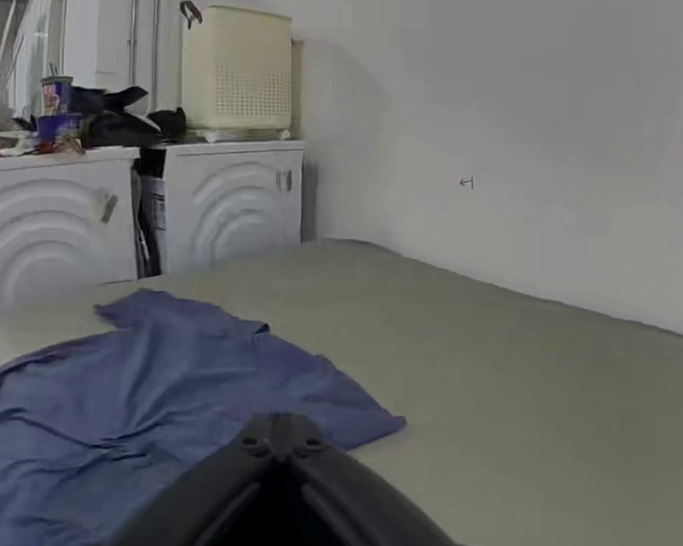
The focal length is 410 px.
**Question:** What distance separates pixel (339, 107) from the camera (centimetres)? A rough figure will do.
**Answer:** 146 centimetres

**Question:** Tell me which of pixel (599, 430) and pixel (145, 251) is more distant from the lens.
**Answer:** Pixel (145, 251)

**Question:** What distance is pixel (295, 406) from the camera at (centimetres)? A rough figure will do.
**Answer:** 55 centimetres

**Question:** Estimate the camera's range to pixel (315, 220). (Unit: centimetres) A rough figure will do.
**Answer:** 166 centimetres

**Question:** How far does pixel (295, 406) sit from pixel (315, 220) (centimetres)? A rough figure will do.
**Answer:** 118 centimetres

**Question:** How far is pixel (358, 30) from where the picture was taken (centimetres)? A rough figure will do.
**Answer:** 132 centimetres

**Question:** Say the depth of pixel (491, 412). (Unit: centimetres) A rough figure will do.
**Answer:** 56 centimetres

